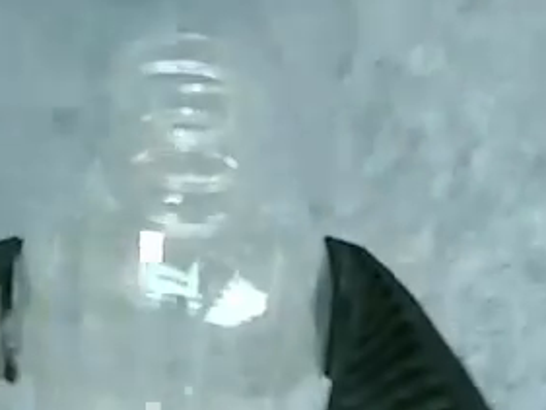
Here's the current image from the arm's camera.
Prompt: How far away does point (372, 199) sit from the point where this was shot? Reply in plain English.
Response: The camera is 7.6 in from point (372, 199).

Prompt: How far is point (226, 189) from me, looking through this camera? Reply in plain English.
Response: It's 6.9 in away.

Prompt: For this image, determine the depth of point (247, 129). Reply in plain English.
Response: Close to 7.0 in.

